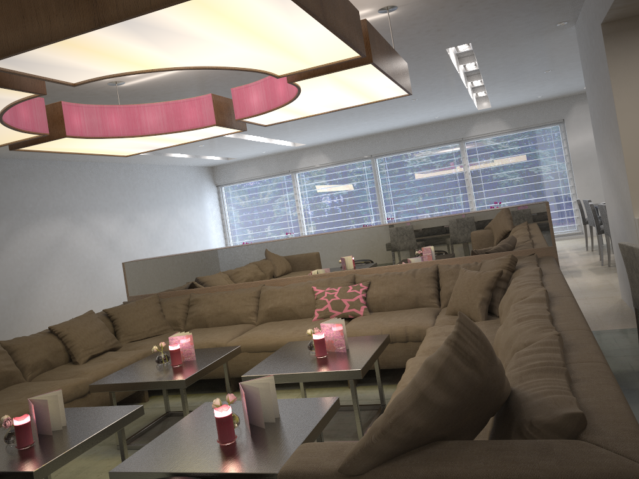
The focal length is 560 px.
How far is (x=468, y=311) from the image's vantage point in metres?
3.51

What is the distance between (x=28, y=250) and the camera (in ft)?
24.4

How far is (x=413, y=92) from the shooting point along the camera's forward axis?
23.2 feet

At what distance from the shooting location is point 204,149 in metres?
9.23

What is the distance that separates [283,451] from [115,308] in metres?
3.10

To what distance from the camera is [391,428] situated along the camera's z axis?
1.29 m

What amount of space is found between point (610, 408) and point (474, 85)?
7445mm

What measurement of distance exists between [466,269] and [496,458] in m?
2.60

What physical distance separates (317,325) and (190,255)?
63.3 inches

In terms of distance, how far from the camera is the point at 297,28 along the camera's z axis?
2.09 m

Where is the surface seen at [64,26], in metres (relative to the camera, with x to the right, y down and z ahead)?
(-0.83, -0.69, 1.78)

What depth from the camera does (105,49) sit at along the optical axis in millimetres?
1988

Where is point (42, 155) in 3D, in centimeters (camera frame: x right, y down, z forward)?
(-367, -112, 737)

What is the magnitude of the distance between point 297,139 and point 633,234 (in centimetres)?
667

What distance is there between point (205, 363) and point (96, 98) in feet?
9.25

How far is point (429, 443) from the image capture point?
136cm

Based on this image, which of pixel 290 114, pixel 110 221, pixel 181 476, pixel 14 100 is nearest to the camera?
pixel 181 476

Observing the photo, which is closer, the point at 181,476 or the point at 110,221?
the point at 181,476

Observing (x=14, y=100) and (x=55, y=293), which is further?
(x=55, y=293)

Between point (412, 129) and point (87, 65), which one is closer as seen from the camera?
point (87, 65)

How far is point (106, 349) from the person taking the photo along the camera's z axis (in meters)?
4.25

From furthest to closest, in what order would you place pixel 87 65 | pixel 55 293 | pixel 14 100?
pixel 55 293
pixel 14 100
pixel 87 65

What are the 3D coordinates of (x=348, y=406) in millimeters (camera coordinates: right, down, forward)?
(170, 993, 3429)
